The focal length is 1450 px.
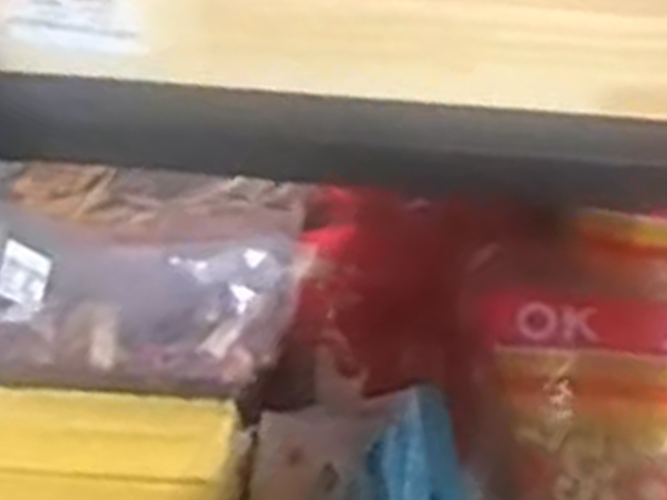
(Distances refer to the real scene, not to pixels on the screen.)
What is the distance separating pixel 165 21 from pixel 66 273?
0.348 m

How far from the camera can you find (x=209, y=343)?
73.6 cm

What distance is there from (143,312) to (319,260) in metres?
0.093

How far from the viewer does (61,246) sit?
0.739 metres

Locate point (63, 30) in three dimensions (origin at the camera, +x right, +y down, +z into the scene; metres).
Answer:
(-0.077, -0.063, 0.428)

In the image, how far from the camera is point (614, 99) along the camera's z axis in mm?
427

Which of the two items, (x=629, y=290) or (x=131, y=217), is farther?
(x=131, y=217)

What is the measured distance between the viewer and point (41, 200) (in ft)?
2.473

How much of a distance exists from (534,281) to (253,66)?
0.231 m

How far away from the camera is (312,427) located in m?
0.700

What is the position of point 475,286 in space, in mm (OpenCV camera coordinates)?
(62, 16, 629)

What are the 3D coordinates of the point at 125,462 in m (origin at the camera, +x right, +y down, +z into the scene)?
(-0.095, 0.097, 0.677)

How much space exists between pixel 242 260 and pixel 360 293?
6.2cm

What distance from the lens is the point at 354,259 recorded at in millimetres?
753

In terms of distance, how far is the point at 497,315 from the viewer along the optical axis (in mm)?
626

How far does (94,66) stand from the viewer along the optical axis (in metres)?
0.440

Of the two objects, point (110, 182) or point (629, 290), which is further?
point (110, 182)

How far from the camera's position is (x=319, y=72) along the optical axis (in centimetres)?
43.0

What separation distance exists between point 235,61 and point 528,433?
27.0 cm

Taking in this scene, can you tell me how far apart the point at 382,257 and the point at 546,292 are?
5.65 inches
